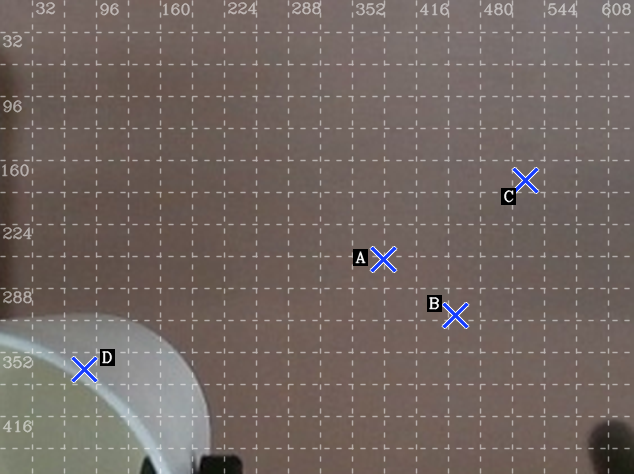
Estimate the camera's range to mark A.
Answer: 0.458 m
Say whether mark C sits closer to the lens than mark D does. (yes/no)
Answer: no
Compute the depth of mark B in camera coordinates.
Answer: 0.465 m
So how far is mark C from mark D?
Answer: 0.347 m
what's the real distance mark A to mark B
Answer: 0.048 m
